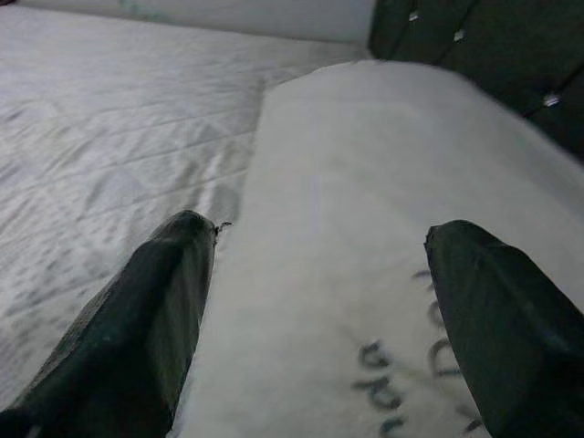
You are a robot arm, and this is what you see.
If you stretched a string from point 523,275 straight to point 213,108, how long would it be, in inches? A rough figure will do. Around 29 in.
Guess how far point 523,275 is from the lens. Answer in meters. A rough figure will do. Around 0.07 m.
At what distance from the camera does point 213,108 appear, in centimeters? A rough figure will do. Around 74 cm.
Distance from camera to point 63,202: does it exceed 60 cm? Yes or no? No.
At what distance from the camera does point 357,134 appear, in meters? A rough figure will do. Around 0.33 m.
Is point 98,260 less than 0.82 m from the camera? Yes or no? Yes.
